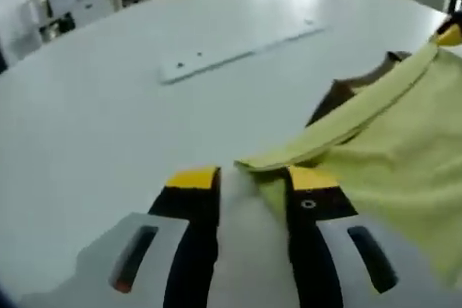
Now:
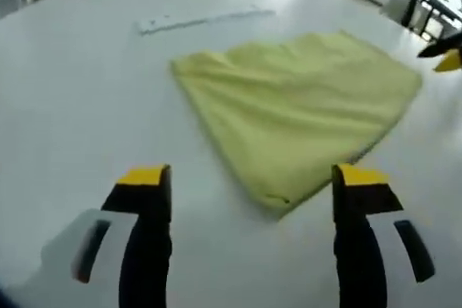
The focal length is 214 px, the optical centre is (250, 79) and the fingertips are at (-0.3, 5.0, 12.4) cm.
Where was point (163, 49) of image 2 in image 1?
[195, 94]
